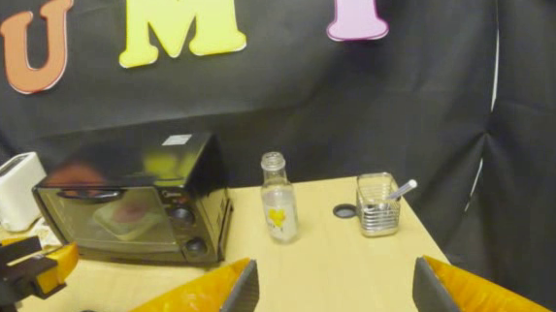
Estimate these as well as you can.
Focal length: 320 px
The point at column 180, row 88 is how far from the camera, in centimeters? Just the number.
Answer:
80.2
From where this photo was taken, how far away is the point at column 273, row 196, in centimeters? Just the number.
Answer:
53.0
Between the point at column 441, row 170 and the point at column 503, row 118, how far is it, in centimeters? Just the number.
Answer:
28.6
